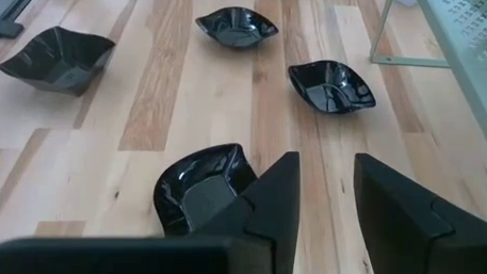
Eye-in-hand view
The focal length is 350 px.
**Direction check: does moving the rounded dark plate at (236, 26) to the black mini plate at (333, 89) mean going left or right in the image? Format: JSON**
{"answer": "right"}

**With the rounded dark plate at (236, 26) as the fixed target, is the black mini plate at (333, 89) moved down or up in the image? Format: JSON**
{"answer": "up"}

**Is the gripper's fingertip position short of the black mini plate at (333, 89) after moving 60 cm forward? Format: JSON**
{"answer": false}

